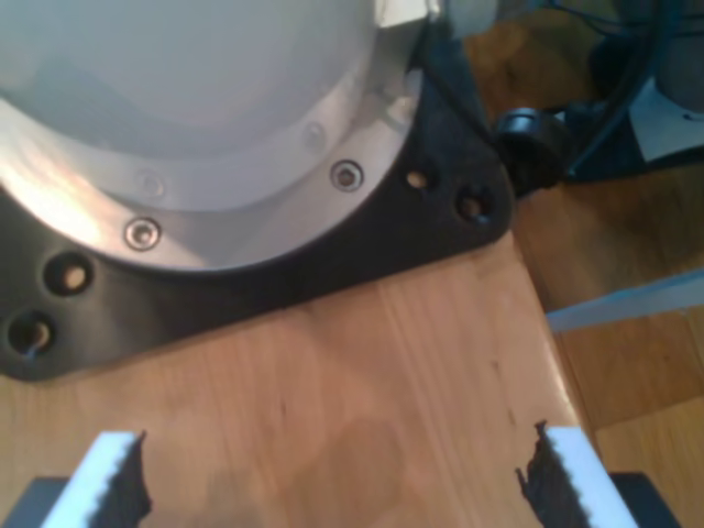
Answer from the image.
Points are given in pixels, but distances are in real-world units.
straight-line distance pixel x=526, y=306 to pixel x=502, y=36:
1042 mm
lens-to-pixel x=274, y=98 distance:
95 mm
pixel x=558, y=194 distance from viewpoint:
1085 mm
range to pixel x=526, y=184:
199 mm
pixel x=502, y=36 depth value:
1134 mm
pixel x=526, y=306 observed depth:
193 mm
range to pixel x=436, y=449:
186 mm
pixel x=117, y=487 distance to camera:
113 mm
